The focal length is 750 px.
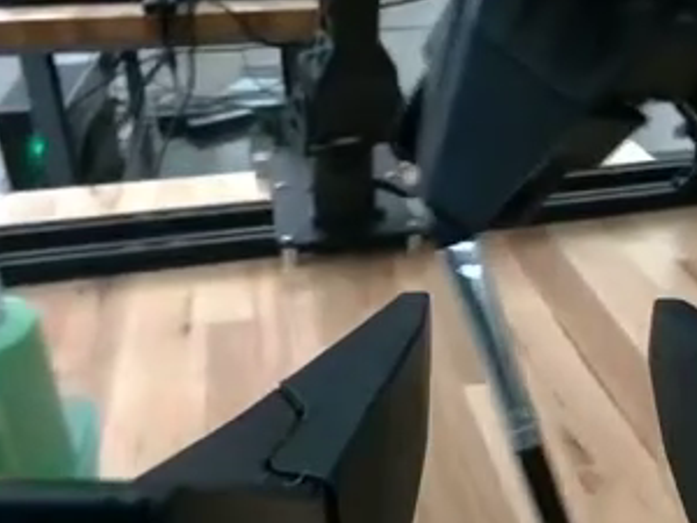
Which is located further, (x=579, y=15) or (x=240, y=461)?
(x=579, y=15)

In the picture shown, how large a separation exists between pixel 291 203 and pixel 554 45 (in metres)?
0.557

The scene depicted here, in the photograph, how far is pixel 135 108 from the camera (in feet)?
8.173

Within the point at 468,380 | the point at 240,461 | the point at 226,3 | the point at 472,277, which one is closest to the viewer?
the point at 240,461

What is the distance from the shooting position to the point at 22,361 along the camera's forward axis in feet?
1.151

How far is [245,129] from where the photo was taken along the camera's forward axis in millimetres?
2688

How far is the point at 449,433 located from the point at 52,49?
4.307 feet

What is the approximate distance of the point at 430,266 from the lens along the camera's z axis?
639 millimetres

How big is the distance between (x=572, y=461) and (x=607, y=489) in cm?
2.8

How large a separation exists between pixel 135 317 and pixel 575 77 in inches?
19.77

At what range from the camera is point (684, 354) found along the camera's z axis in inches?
3.37

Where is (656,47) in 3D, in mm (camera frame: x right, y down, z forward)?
(67, -47, 154)

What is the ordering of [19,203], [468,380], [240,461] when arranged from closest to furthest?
[240,461]
[468,380]
[19,203]

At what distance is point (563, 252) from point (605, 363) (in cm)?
15.6

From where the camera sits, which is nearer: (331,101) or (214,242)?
(331,101)

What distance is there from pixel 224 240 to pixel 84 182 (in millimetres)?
1289

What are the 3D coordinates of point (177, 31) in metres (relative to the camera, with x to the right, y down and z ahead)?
(-0.329, -0.454, 1.525)

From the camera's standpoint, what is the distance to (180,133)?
2.637m

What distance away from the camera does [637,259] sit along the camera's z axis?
24.60 inches

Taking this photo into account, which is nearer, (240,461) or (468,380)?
(240,461)

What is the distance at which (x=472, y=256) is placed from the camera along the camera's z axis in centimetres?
14.7

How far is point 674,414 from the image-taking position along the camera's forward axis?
0.298 ft

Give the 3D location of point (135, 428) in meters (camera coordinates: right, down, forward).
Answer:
(-0.127, 0.102, 0.497)
